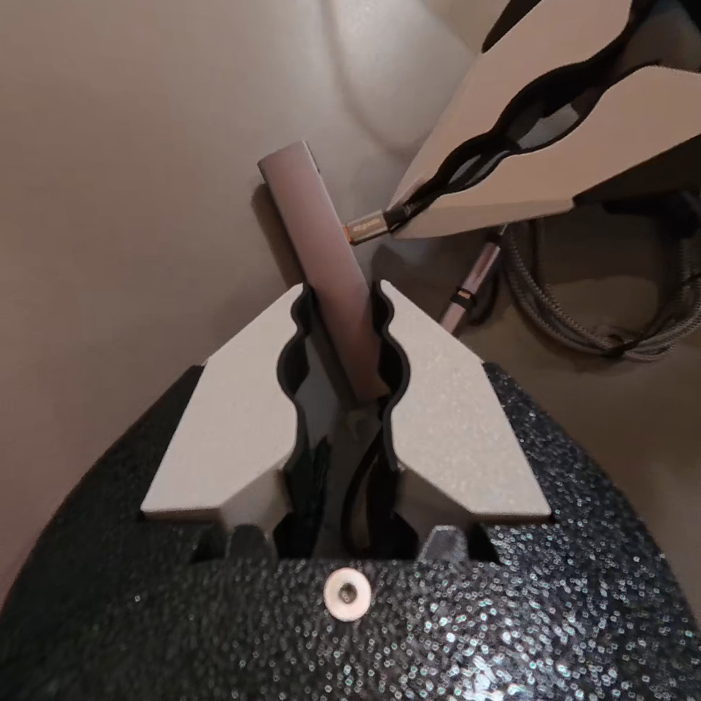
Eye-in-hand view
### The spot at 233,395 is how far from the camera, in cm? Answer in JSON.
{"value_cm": 8.5}

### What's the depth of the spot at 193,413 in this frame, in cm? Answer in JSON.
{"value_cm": 8.1}

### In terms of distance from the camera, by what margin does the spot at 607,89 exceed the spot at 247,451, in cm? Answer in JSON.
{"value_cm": 3.8}

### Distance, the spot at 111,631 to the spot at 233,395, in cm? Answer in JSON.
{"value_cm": 4.4}

